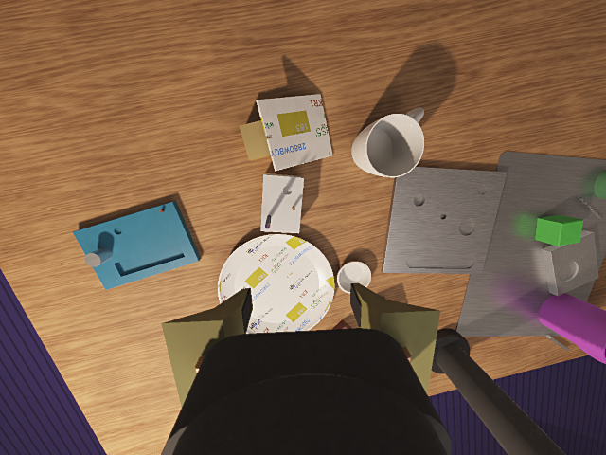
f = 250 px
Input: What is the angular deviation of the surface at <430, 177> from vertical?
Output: 90 degrees
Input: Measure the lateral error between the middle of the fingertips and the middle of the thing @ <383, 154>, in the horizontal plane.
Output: 16.7 centimeters
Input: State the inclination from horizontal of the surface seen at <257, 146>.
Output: 0 degrees
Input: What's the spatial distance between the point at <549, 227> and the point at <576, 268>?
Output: 12.5 centimeters
